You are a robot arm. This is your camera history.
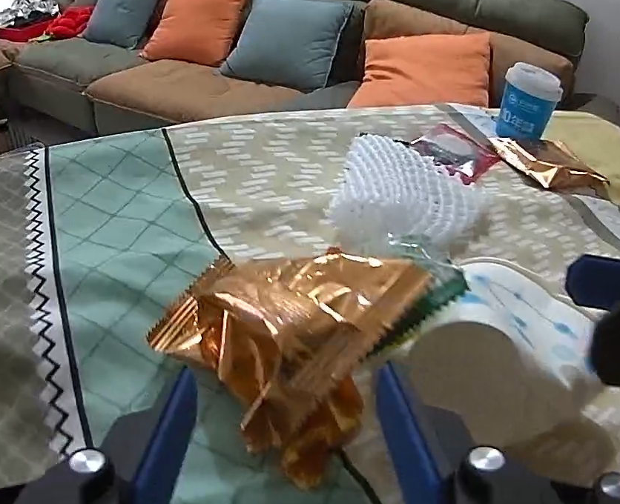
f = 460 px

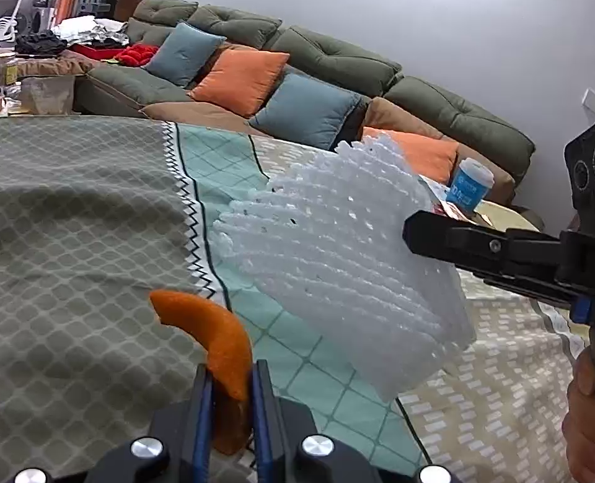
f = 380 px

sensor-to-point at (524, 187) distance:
1502 mm
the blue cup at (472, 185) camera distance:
518 mm
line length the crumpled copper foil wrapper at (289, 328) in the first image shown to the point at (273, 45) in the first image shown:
1416 mm
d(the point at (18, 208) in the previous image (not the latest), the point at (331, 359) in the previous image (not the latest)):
197 mm
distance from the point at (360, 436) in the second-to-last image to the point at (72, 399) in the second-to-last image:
103 mm
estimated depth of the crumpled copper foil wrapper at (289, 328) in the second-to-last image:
131 mm
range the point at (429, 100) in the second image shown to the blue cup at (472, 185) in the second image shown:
1150 mm
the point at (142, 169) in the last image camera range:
268 mm
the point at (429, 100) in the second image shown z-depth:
1492 mm
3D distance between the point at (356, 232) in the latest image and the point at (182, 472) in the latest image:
129 mm
